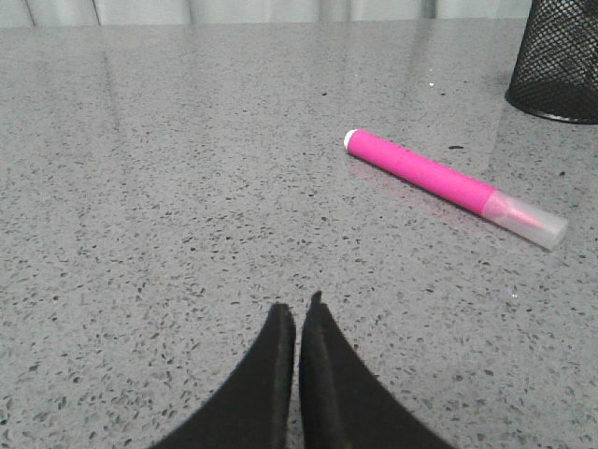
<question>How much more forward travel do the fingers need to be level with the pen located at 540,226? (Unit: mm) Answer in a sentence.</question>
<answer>Projected onto the approach axis, the distance from the fingertips to the pen located at 540,226 comes to 103 millimeters.</answer>
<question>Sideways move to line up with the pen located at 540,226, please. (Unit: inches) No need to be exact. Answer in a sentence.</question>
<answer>The left/right gap between the gripper fingers and the pen located at 540,226 measures 5 inches right.</answer>
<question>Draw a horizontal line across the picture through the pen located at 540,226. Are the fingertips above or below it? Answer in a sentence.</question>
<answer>In the picture, the fingertips are below the pen located at 540,226.</answer>
